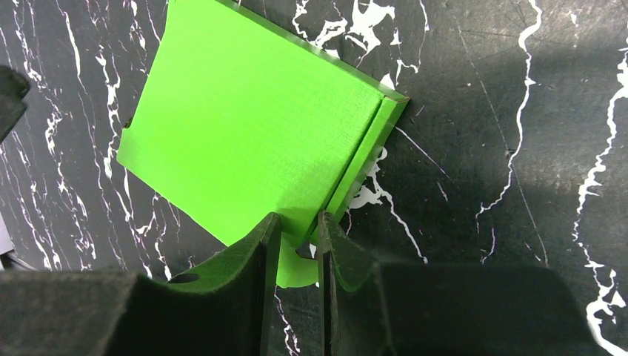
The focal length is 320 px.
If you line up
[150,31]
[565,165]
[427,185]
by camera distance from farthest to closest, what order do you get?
[150,31] > [427,185] > [565,165]

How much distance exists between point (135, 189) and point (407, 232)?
0.236 meters

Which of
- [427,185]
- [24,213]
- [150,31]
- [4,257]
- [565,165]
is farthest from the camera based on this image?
[4,257]

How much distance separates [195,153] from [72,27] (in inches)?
7.82

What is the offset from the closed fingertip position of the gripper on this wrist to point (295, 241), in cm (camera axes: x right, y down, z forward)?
(-0.1, 1.0, 0.1)

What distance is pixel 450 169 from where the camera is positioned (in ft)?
0.467

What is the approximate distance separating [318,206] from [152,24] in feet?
0.567

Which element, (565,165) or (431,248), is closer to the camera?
(565,165)

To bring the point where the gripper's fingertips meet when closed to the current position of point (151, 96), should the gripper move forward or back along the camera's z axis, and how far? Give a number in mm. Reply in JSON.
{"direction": "forward", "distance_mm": 19}

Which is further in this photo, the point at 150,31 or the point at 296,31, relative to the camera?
the point at 150,31

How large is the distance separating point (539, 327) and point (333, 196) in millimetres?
114

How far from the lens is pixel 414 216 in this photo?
0.157 meters

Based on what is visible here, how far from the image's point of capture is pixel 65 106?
0.300 m

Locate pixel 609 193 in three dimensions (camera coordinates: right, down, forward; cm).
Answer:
(10.8, 0.4, 11.7)

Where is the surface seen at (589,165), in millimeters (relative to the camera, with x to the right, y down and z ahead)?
(102, -6, 117)

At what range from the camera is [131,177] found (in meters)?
0.276

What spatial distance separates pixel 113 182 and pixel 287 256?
22.5cm

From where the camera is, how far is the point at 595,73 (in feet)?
0.359

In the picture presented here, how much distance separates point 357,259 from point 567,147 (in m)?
0.096

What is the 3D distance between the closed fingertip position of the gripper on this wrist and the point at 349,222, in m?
0.039

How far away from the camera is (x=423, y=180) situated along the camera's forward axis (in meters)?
0.150

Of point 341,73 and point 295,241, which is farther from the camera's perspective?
point 295,241

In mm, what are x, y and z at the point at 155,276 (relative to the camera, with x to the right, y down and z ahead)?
(-152, 91, 305)

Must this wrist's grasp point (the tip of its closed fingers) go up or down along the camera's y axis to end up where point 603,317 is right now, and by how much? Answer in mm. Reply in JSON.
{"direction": "down", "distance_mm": 37}

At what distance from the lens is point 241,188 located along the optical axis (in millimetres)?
156

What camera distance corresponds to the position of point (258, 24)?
0.140 metres

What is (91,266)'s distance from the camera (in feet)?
1.230
